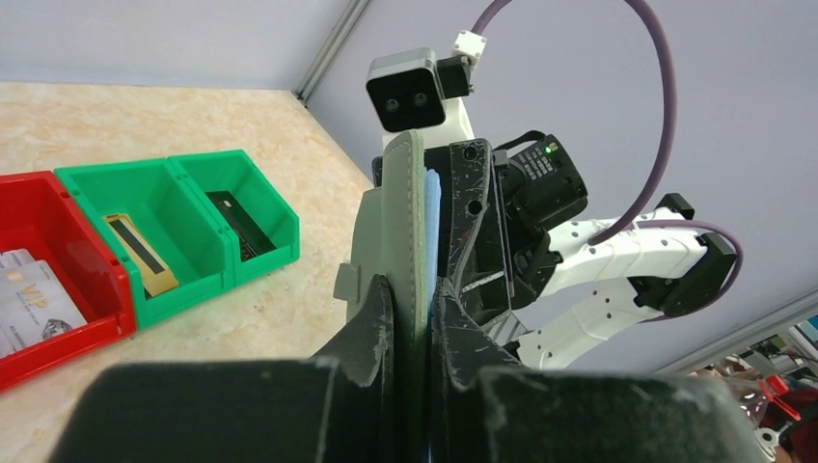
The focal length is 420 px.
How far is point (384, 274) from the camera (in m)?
0.116
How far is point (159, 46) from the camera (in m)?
0.679
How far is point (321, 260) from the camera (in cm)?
69.8
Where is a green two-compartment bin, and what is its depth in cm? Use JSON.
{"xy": [183, 222], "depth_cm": 52.1}
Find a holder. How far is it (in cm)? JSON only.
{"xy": [400, 212], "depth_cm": 11.2}
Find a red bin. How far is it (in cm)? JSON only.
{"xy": [58, 280], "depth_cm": 40.9}
